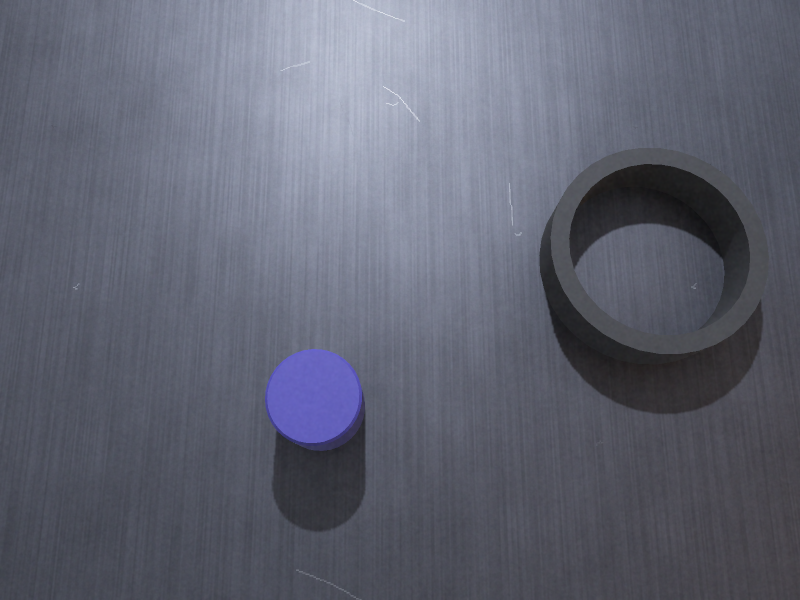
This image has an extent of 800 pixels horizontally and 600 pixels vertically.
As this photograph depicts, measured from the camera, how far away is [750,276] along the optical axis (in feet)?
0.977

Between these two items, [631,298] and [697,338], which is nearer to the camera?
[697,338]

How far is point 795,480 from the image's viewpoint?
30.0 cm

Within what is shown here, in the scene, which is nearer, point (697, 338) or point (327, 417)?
point (327, 417)

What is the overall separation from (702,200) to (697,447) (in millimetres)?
109

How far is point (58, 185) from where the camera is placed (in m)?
0.331

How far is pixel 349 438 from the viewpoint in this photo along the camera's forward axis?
0.297m

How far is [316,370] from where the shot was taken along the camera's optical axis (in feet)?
0.902

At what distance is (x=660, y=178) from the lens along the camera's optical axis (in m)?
0.322

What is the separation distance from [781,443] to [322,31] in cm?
28.3

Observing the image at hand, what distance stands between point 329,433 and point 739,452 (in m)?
0.174

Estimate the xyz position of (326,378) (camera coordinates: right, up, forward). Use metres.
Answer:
(-0.028, -0.030, 0.274)

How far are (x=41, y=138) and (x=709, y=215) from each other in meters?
0.311

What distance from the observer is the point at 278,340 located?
313mm

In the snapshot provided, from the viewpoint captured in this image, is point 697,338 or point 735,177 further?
point 735,177

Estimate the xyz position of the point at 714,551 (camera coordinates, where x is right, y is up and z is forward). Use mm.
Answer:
(128, -103, 292)

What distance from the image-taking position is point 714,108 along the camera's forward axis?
34.5 cm
